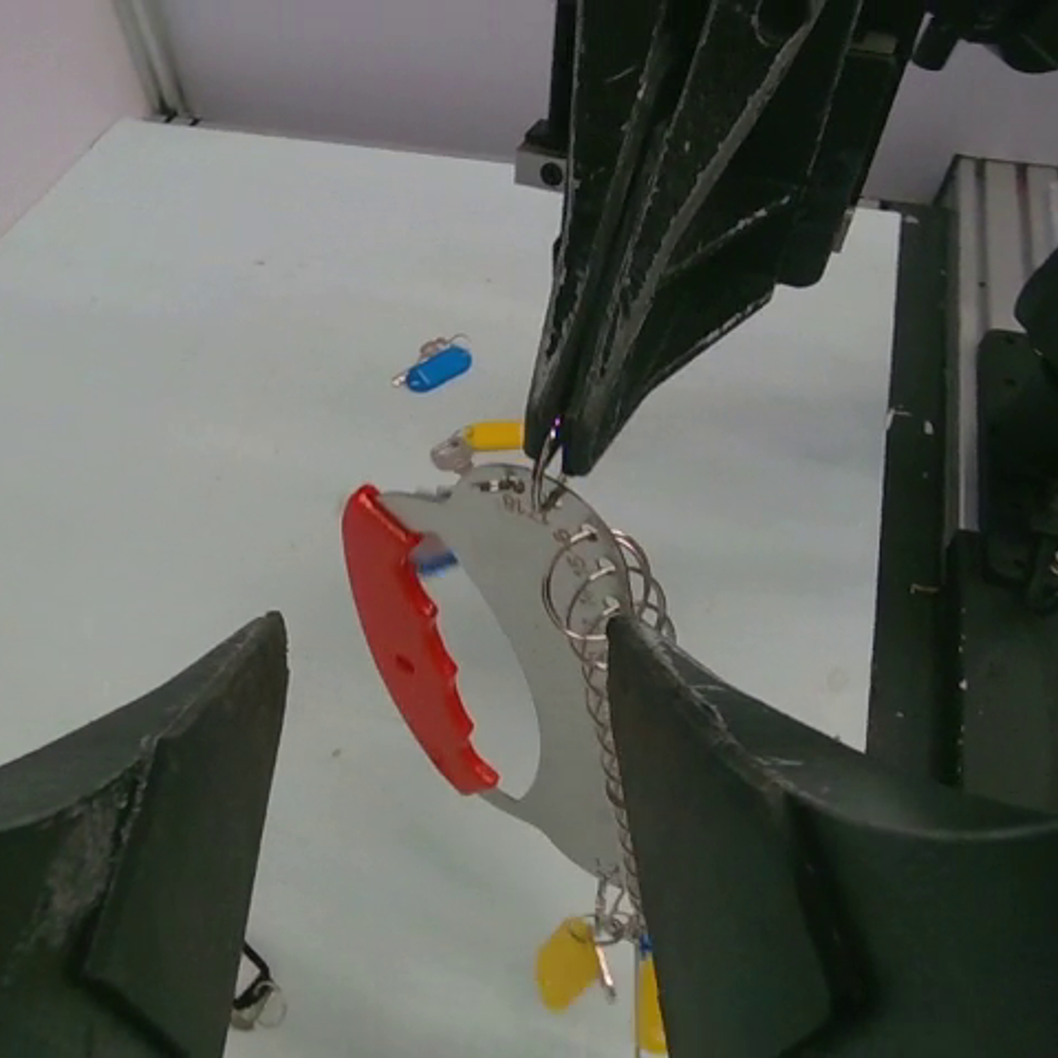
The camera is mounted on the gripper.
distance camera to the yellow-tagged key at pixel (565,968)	368 millimeters
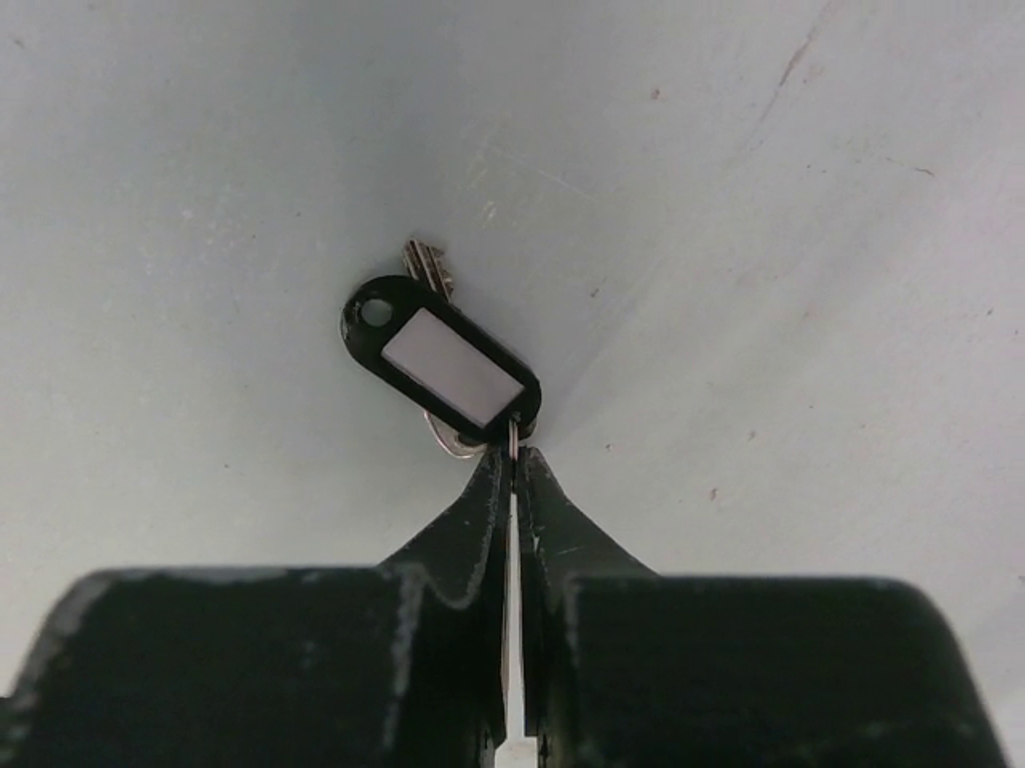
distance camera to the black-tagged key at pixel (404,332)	131 millimeters
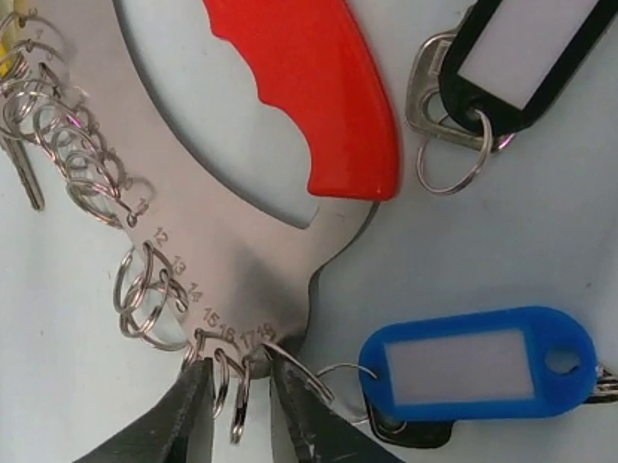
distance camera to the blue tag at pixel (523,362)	119 millimeters
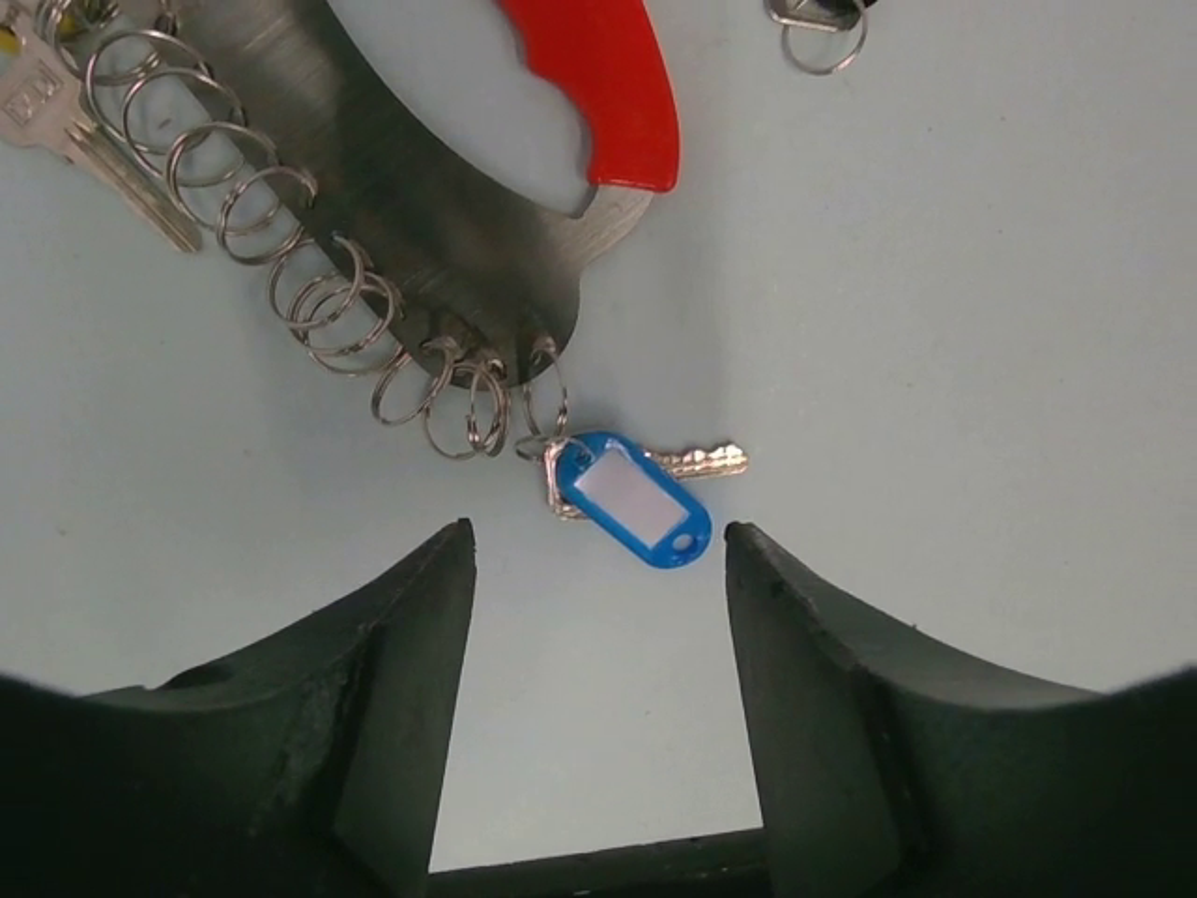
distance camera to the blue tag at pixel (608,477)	190 millimeters
